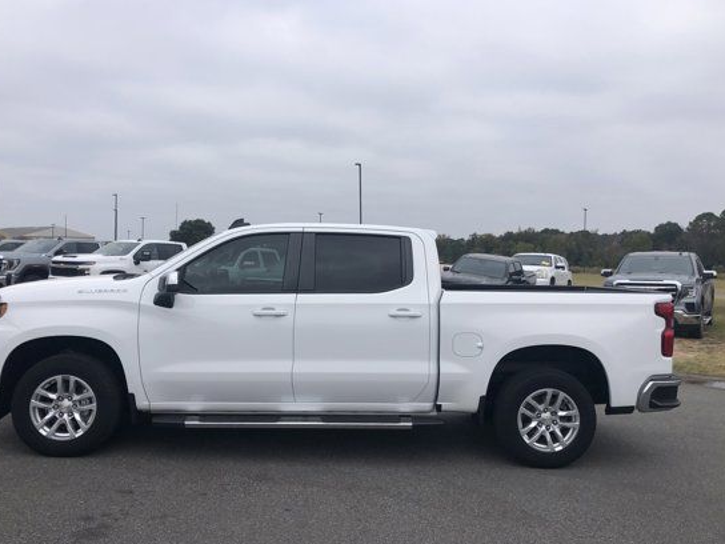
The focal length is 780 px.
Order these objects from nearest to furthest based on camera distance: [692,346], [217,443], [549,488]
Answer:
[549,488] < [217,443] < [692,346]

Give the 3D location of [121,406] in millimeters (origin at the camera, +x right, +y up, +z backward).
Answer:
(-1942, -1081, -6261)

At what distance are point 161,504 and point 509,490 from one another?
2481mm

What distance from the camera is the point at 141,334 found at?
242 inches

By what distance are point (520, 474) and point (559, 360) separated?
1038 millimetres

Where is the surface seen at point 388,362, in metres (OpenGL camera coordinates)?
(0.21, -0.71, -6.21)

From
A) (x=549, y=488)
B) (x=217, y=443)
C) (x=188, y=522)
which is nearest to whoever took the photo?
(x=188, y=522)

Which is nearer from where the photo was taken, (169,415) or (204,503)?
(204,503)

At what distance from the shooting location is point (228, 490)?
5.55 m

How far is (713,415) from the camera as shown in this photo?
8696 millimetres

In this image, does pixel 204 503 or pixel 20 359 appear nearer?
pixel 204 503

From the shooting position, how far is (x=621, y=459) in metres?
6.74

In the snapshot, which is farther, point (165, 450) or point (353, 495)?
point (165, 450)

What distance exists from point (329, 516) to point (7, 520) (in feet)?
6.58

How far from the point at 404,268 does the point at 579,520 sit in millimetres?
2361

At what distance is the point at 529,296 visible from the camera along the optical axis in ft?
21.0

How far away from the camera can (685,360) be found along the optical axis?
12631 mm

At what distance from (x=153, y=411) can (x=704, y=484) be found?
14.2 feet

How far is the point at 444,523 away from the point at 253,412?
1910 mm

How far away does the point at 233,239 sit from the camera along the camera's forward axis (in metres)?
6.38

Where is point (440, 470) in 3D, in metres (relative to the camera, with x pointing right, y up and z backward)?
(0.62, -1.57, -6.24)

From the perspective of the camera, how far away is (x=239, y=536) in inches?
184

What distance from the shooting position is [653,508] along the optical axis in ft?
17.9
